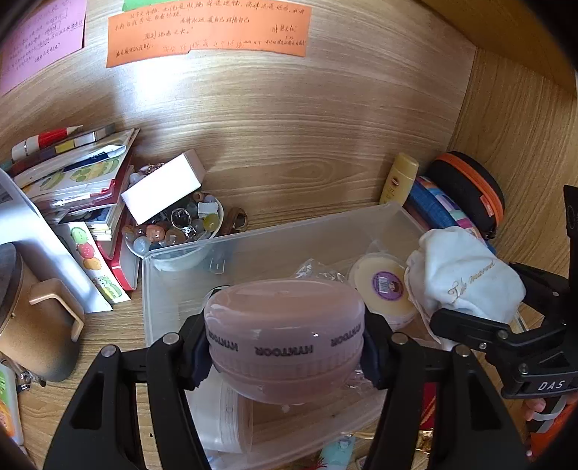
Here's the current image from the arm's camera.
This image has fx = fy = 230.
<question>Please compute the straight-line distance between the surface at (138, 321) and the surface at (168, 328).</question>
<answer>approximately 6.6 cm</answer>
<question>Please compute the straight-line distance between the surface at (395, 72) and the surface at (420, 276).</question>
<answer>approximately 26.7 cm</answer>
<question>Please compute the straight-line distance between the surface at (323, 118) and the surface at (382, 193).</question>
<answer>approximately 16.8 cm</answer>
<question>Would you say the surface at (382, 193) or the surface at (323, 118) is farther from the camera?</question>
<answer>the surface at (382, 193)</answer>
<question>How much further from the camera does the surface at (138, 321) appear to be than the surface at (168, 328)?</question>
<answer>approximately 3.3 cm</answer>
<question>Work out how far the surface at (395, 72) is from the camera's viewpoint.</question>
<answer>approximately 22.4 cm</answer>
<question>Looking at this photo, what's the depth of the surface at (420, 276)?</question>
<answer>approximately 12.8 cm</answer>
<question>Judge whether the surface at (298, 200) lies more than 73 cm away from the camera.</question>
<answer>no</answer>
